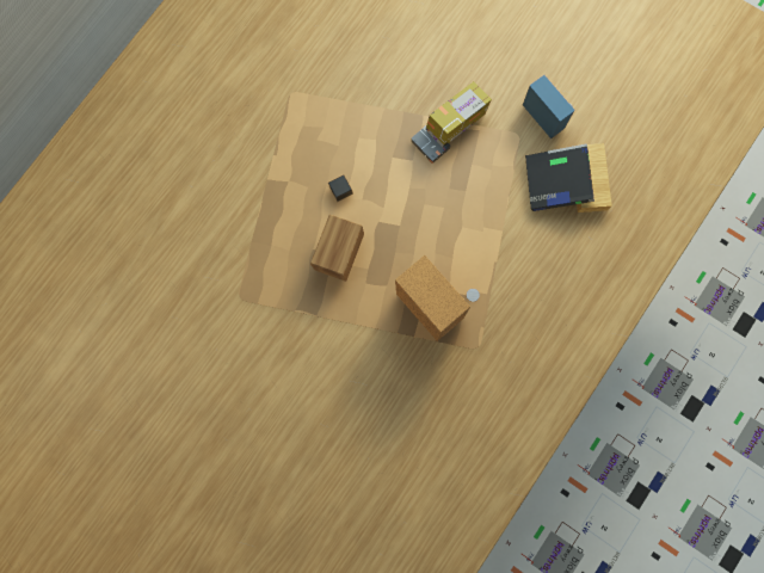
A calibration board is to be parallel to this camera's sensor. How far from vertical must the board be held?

79 degrees.

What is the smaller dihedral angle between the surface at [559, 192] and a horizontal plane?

20 degrees.

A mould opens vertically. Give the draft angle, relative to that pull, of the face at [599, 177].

90 degrees.

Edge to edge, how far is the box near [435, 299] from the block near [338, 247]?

0.08 m.

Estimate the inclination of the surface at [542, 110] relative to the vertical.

1 degree.

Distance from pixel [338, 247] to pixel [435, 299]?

0.18 m.

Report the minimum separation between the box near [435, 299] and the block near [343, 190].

0.17 m.

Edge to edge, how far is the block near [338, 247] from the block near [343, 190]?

0.03 m.

